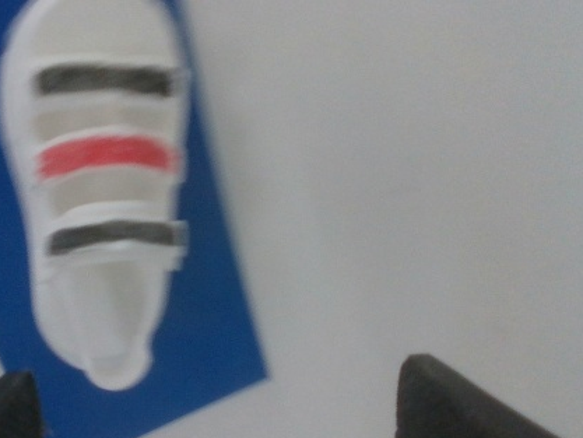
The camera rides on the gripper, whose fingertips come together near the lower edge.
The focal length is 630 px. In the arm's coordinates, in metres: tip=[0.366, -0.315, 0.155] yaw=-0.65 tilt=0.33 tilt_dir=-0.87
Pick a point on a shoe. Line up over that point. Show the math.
Shoe: pixel (104, 177)
Where the gripper would land: (123, 232)
Offset right in the image ~ -0.003 m
Offset up in the image ~ 0.018 m
Image right, in the arm's axes = (cos(yaw), sin(yaw)) = (cos(-0.65), sin(-0.65)) = (0.796, -0.605)
Image up, in the arm's axes = (-sin(yaw), cos(yaw)) = (0.605, 0.796)
Move = offset right * image right + offset up * image up = -0.003 * (0.796, -0.605) + 0.018 * (0.605, 0.796) = (0.009, 0.016) m
New position = tip + move = (0.366, -0.315) + (0.009, 0.016) = (0.375, -0.299) m
Length of the move = sqrt(0.009**2 + 0.016**2) = 0.018 m
Lined up already (within 0.02 m)? 0.018 < 0.02, so yes
